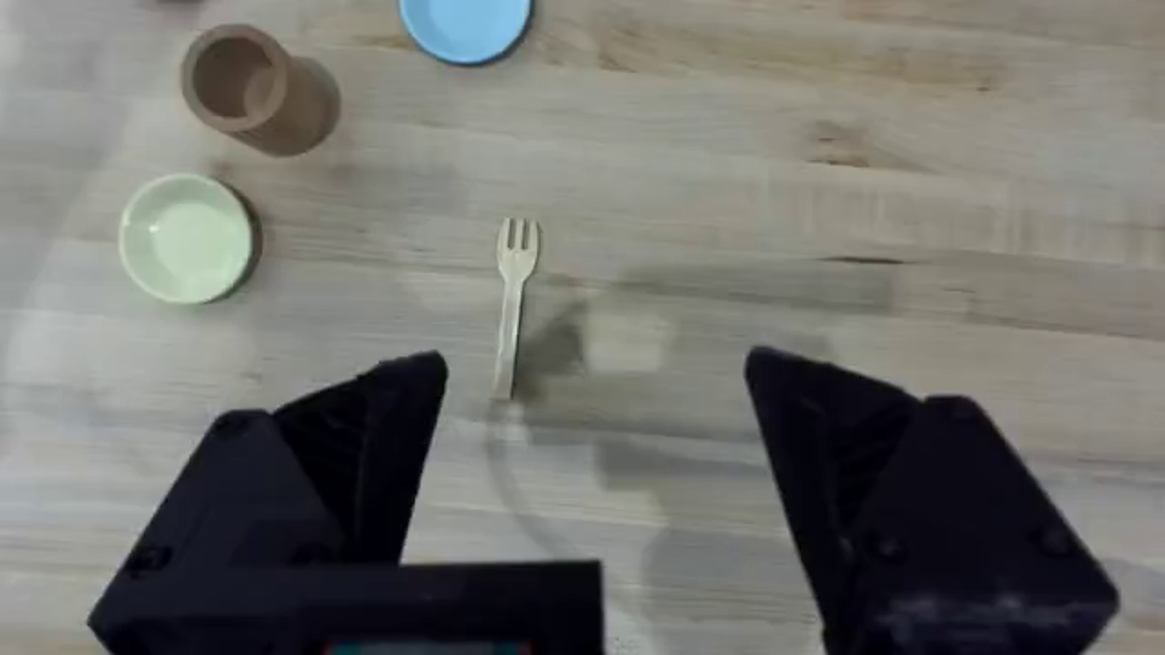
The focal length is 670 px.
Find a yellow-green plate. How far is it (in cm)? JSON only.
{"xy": [184, 237], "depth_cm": 41.0}
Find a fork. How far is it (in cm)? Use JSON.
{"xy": [519, 230], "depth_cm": 41.1}
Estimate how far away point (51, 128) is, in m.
0.413
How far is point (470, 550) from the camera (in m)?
0.414
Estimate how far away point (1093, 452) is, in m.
0.414
